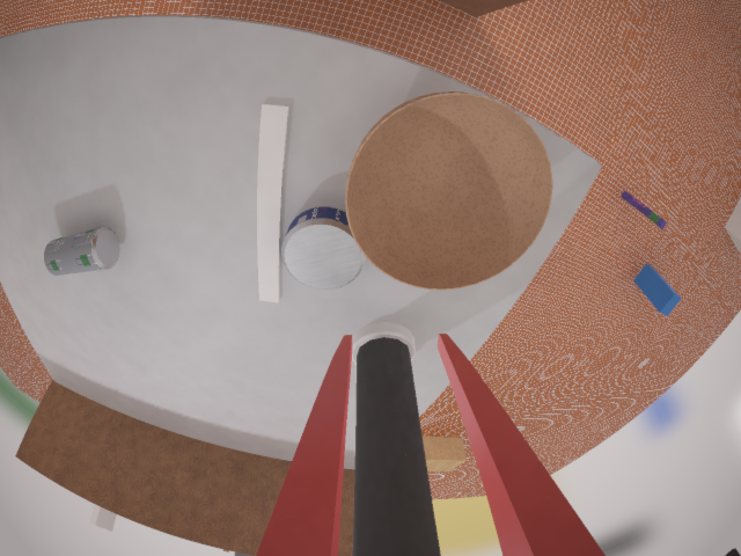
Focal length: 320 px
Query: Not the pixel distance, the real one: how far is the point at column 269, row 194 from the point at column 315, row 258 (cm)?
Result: 8
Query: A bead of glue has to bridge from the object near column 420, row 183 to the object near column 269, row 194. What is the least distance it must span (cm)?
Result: 8
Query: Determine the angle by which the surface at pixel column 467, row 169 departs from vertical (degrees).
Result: 90
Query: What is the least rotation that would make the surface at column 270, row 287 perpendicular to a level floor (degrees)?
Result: 90
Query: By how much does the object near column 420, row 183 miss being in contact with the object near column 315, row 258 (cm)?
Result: 2
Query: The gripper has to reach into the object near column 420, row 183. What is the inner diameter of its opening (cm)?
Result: 16
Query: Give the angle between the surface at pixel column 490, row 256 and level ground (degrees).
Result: 81
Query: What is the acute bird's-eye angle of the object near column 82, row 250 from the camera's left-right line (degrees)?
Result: 3
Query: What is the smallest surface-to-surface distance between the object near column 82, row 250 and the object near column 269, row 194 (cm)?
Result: 20
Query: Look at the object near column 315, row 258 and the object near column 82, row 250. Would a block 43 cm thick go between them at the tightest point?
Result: No.
